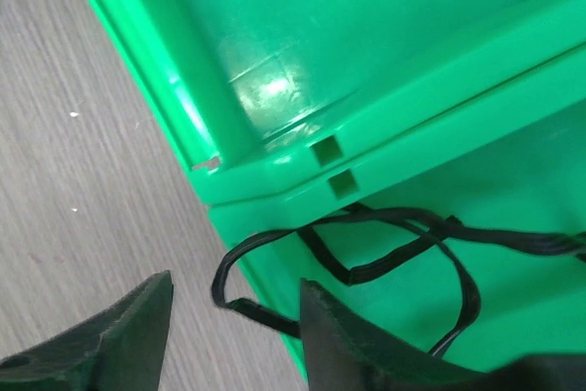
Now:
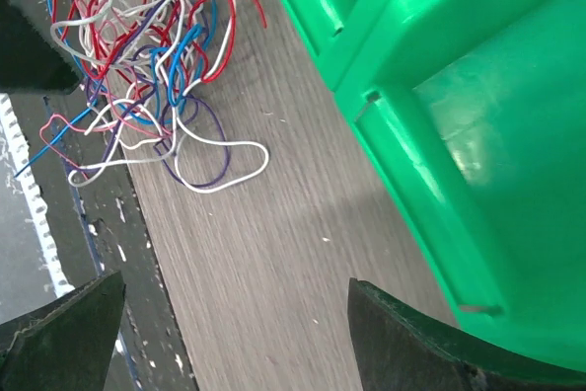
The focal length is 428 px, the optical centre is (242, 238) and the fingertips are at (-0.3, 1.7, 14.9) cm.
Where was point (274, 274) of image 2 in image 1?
[23, 160]
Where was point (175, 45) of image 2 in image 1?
out of view
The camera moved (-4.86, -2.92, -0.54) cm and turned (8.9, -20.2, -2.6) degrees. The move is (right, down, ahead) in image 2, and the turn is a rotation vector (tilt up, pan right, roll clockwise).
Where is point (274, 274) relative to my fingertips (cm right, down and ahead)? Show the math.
Match in image 1: (23, 160)
Lens distortion: small
Without the rotation = (23, 160) rotated by (-8.9, 20.2, 2.6) degrees = (194, 227)
Shift in x = 194 - 274 = -80 px
Pixels from centre = 194 - 242 = -48 px
Depth = (focal length * move right - pixels from centre * move ahead) / shift = (428 * (-4.86) - (-48) * (-0.54)) / (-80) = (-2080.08 - 25.92) / (-80) = -2106 / (-80) = 26.3 cm
Right of the camera = (x - centre x) * depth / focal length = (274 - 242) * 26.3 / 428 = 2.0 cm
Down from the camera = (y - centre y) * depth / focal length = (274 - 238) * 26.3 / 428 = 2.2 cm
Offset = (right, down, depth) - fingertips = (2.0, 2.2, 26.3) - (-0.3, 1.7, 14.9) = (2.3, 0.5, 11.4) cm
Between the fingers? no
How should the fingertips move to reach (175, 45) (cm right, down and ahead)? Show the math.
Match in image 1: out of view, so can't triangulate
Estimated depth ≈ 21.3 cm
Right of the camera = (x - centre x) * depth / focal length = (175 - 242) * 21.3 / 428 = -3.3 cm
Down from the camera = (y - centre y) * depth / focal length = (45 - 238) * 21.3 / 428 = -9.6 cm
Offset = (right, down, depth) - fingertips = (-3.3, -9.6, 21.3) - (-0.3, 1.7, 14.9) = (-3.0, -11.3, 6.4) cm
Between the fingers? no
